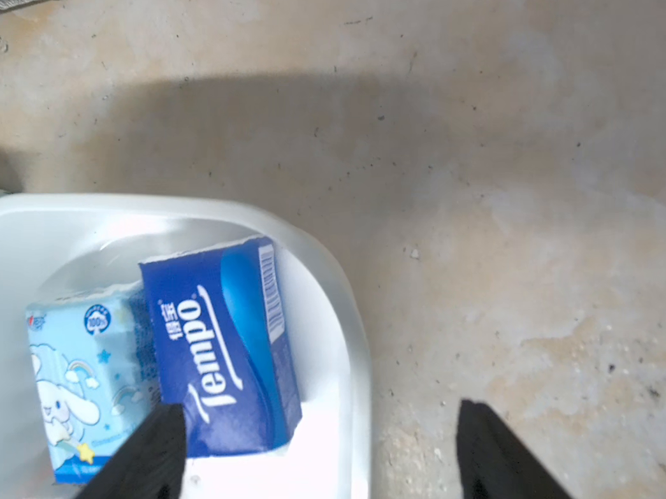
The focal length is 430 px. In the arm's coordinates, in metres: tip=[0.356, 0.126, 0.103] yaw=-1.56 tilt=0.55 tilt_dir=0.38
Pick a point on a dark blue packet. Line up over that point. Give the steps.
Dark blue packet: pixel (226, 341)
Spot straight below the gripper: (351, 321)
Error right in the picture: about -0.041 m
Error up in the picture: about 0.000 m
Picture right, in the arm's axes = (cos(yaw), sin(yaw)) = (cos(-1.56), sin(-1.56)) = (0.011, -1.000)
Picture up, in the arm's axes = (-sin(yaw), cos(yaw)) = (1.000, 0.011)
Move = error right * picture right + error up * picture up = -0.041 * (0.011, -1.000) + 0.000 * (1.000, 0.011) = (0.000, 0.041) m
Target = tip + move = (0.356, 0.126) + (0.000, 0.041) = (0.356, 0.167) m
Distance to move = sqrt(0.000^2 + 0.041^2) = 0.041 m
Lined up already (within 0.02 m)? 0.041 >= 0.02, so no
